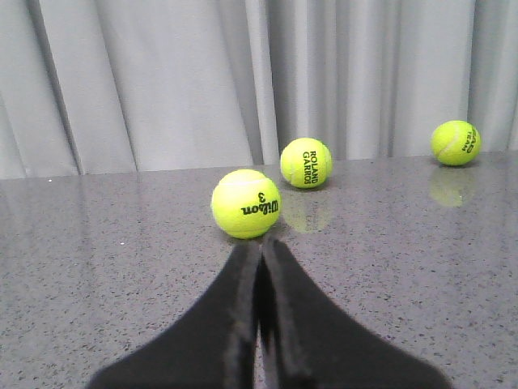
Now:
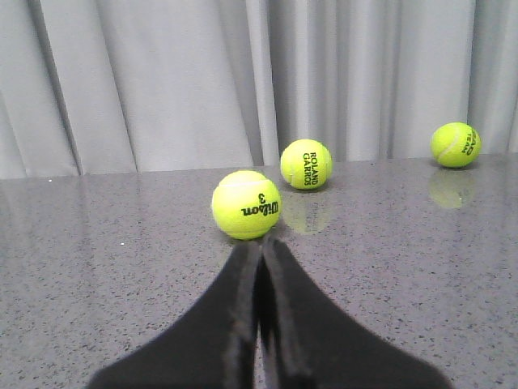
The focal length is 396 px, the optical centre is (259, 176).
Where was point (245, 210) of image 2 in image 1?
[245, 209]
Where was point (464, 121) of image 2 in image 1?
[465, 119]
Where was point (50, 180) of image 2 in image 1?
[50, 180]
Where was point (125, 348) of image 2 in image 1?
[125, 348]
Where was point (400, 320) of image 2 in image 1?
[400, 319]
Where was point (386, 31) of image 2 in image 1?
[386, 29]
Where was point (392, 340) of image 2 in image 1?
[393, 339]
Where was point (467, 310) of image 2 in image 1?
[467, 308]
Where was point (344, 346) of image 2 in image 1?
on the gripper
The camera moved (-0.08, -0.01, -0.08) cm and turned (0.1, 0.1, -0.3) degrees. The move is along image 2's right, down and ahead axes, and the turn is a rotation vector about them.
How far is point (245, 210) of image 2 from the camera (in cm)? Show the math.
Match in image 1: (245, 209)
Lens distortion: small
Corrected for the turn = (245, 209) rotated by (-0.1, -0.1, 0.3) degrees = (244, 210)
Parallax in x = 244 - 245 = -1 px, too small to triangulate
Estimated depth: about 36.1 cm
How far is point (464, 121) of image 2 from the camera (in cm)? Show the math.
Match in image 1: (465, 119)
Lens distortion: small
Corrected for the turn = (465, 119) rotated by (-0.1, -0.1, 0.3) degrees = (464, 121)
Parallax in x = 464 - 464 = 0 px, too small to triangulate
Estimated depth: about 64.7 cm
